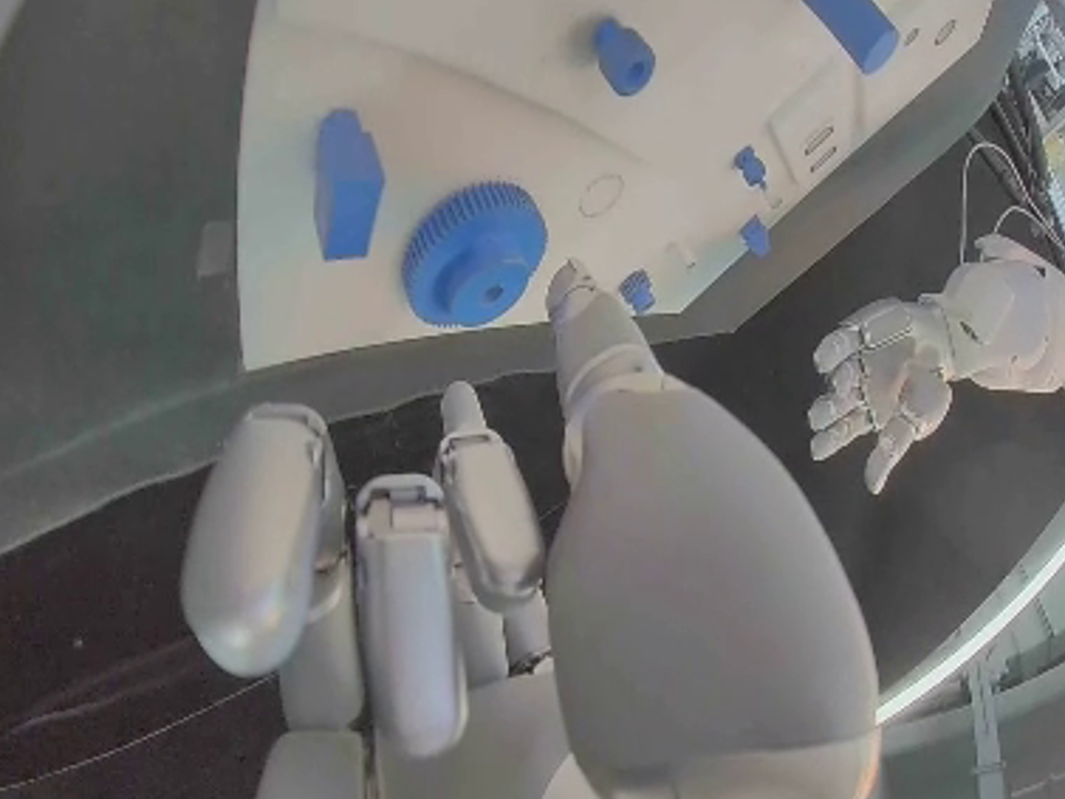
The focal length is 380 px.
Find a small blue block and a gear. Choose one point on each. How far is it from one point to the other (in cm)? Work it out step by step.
Small blue block: at (348, 182), depth ~ 6.8 cm
Gear: at (473, 252), depth ~ 12.7 cm
Difference in the image plane ~ 1.6 cm
Depth difference = 12.7 - 6.8 = 5.9 cm
Distance = sqrt(difference in the image plane**2 + depth difference**2) = sqrt(1.6**2 + 5.9**2) = 6.1 cm
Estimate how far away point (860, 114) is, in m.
0.185
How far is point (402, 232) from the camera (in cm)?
12.1
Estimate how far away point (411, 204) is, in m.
0.112
